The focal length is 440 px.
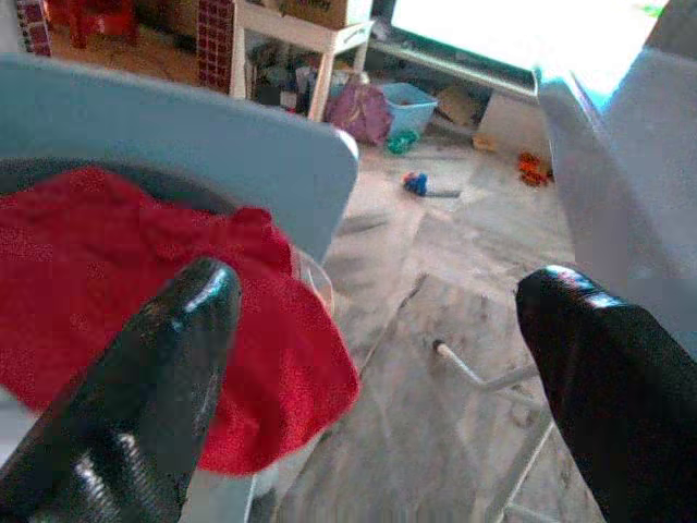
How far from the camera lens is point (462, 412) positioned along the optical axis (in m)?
0.912

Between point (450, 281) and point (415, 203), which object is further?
point (415, 203)

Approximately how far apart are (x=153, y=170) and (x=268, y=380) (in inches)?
9.65

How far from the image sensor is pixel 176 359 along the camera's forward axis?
6.7 centimetres

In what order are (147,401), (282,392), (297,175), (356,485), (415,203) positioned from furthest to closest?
(415,203)
(356,485)
(297,175)
(282,392)
(147,401)

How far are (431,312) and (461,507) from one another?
455mm

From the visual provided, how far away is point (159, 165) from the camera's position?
38.2 centimetres

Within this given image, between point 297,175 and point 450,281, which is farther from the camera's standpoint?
point 450,281

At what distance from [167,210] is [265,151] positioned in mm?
97

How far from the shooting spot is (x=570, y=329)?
81mm

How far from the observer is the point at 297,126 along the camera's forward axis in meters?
0.371

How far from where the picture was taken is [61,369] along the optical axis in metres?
0.192

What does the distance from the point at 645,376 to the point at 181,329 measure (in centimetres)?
7.1

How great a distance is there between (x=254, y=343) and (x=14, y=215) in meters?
0.211

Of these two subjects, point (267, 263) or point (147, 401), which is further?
point (267, 263)

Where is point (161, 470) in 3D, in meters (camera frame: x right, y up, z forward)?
(-0.027, -0.031, 0.064)

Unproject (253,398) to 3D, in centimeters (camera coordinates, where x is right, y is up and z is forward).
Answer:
(-4.3, -6.4, 20.1)

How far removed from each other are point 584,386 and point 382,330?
3.174 feet

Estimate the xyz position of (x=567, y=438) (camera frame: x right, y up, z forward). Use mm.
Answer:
(43, -35, 84)

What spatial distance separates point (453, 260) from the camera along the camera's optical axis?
1.295m

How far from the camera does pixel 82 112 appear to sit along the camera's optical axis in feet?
1.230

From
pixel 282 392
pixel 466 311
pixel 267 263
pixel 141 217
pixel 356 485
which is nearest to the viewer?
pixel 282 392

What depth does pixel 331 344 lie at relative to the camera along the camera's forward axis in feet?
0.753
